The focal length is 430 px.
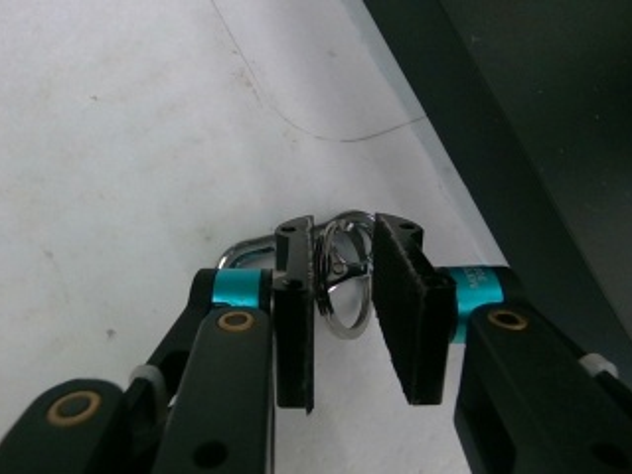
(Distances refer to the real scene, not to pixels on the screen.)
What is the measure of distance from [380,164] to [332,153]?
15mm

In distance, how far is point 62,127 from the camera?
0.115 meters

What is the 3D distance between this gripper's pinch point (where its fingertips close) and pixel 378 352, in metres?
0.030

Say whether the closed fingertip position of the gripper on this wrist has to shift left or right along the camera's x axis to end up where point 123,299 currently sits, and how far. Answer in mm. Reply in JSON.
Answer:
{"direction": "left", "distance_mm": 56}

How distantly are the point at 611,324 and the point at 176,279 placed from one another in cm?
10.9

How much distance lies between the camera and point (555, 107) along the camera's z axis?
0.460ft

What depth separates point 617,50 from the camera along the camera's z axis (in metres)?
0.147

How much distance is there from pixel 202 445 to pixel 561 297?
0.342 feet

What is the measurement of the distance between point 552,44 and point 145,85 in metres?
0.130

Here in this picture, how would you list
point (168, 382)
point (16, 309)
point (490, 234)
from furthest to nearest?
point (490, 234)
point (16, 309)
point (168, 382)

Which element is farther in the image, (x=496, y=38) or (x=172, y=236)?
(x=496, y=38)

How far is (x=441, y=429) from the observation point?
12.2 cm

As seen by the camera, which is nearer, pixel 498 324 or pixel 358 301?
pixel 498 324

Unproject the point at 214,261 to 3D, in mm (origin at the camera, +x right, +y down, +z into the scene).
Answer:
(-28, 7, 117)

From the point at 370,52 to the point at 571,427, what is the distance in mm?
115

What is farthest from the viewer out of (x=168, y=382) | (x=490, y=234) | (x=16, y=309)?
(x=490, y=234)

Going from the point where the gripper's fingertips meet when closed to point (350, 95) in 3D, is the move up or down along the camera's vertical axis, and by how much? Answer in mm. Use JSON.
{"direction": "up", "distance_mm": 49}

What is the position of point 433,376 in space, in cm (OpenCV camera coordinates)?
(2.1, 2.5, 7.6)

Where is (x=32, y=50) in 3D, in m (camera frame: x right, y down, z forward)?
(-0.079, -0.052, 0.116)

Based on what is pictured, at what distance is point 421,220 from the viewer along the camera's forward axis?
12.9 centimetres

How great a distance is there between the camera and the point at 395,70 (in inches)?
5.24

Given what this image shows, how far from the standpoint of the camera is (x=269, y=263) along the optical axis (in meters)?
0.115

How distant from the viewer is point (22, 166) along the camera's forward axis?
112mm

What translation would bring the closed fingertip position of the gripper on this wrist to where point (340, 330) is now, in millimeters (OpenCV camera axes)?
(2, 19, 4)

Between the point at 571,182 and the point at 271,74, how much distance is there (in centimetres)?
9.9

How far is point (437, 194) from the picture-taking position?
0.428ft

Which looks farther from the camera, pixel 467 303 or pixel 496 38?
pixel 496 38
